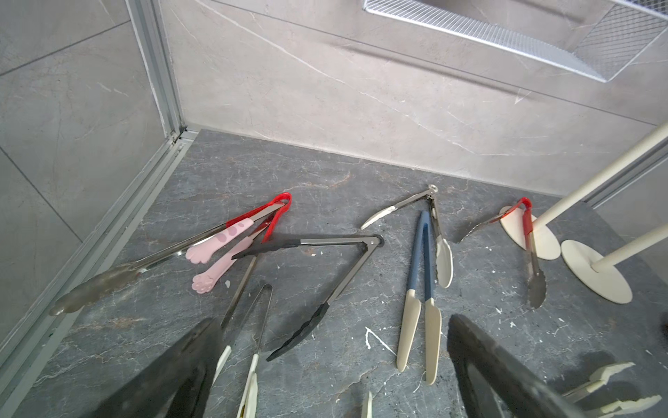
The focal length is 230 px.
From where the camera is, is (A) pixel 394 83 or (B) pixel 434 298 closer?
(B) pixel 434 298

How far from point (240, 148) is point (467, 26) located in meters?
0.459

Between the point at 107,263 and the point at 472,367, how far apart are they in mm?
414

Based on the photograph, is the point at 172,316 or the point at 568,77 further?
the point at 568,77

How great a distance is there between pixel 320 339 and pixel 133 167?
0.452 m

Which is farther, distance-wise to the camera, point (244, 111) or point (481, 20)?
point (244, 111)

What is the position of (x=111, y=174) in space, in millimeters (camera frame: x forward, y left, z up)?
(393, 375, 40)

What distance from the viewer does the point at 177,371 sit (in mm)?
72

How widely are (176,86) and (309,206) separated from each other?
0.368 meters

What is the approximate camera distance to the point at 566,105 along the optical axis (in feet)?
1.756

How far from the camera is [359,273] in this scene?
37.6 centimetres

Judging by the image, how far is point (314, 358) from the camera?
0.941ft

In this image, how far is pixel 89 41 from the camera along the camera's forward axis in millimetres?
322

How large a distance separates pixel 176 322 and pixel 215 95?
423mm

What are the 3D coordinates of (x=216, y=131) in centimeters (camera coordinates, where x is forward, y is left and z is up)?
(53.7, 26.9, 14.7)

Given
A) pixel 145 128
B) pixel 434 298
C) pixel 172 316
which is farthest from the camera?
pixel 145 128

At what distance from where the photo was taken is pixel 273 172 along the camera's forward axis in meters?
0.481

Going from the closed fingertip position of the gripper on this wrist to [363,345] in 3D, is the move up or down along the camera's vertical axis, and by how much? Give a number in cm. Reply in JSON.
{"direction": "down", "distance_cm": 12.9}

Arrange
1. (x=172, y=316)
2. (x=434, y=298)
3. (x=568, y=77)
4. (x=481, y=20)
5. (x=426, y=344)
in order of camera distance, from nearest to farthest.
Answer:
(x=172, y=316) < (x=426, y=344) < (x=434, y=298) < (x=481, y=20) < (x=568, y=77)

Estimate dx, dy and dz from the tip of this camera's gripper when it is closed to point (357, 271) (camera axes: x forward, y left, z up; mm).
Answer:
(267, -37, -54)

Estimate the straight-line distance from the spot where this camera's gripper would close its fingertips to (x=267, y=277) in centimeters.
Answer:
26.8

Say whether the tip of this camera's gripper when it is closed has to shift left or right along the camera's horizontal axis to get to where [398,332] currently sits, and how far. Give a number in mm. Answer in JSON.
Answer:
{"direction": "right", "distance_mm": 92}

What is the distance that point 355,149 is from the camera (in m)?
0.602

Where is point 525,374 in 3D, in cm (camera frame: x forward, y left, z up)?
(6.4, -5.2, -4.5)

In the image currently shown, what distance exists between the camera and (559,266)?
19.58 inches

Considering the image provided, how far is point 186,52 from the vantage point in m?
0.453

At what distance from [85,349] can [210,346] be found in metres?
0.282
